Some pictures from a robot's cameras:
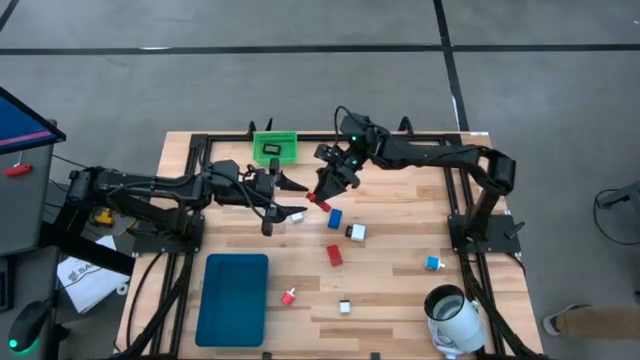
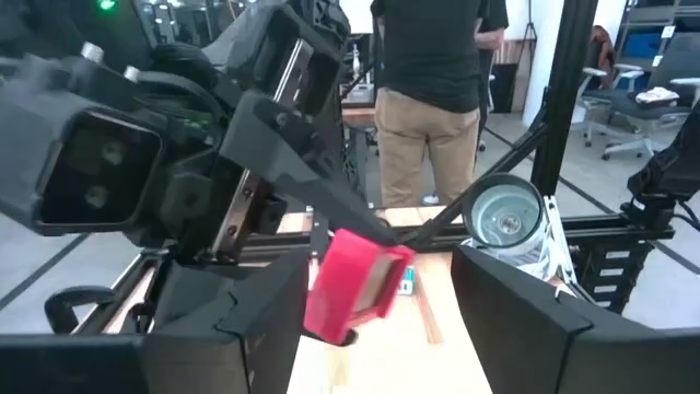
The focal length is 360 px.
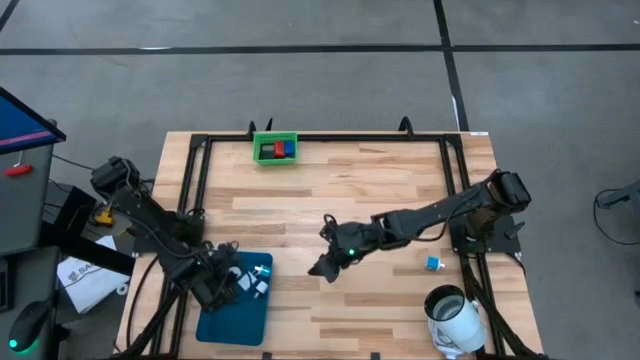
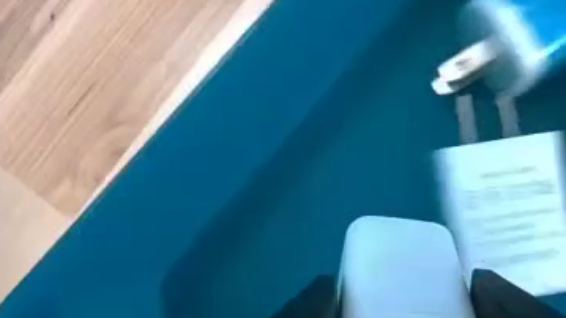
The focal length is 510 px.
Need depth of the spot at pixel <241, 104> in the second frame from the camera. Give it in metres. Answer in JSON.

{"result_m": 0.14}

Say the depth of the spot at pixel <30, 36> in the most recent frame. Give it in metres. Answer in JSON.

{"result_m": 0.19}

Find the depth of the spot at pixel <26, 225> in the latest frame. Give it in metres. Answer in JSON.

{"result_m": 0.18}

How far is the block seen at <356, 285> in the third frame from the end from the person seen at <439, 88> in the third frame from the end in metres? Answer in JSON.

{"result_m": 1.28}

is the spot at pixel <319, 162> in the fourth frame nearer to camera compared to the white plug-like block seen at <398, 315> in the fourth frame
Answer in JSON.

{"result": false}

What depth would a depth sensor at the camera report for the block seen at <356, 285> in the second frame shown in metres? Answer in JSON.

{"result_m": 0.11}

